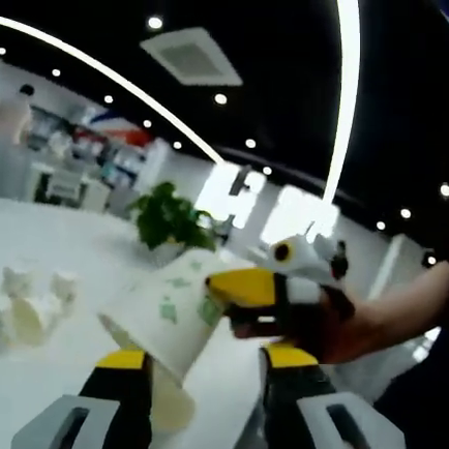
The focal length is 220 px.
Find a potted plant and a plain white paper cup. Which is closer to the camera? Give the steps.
Potted plant: at (168, 219), depth ~ 76.3 cm
Plain white paper cup: at (168, 315), depth ~ 11.2 cm
Compare the depths: 11.2 < 76.3
Closer: plain white paper cup
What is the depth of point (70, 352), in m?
0.287
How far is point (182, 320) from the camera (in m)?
0.114
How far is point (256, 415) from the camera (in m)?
0.321
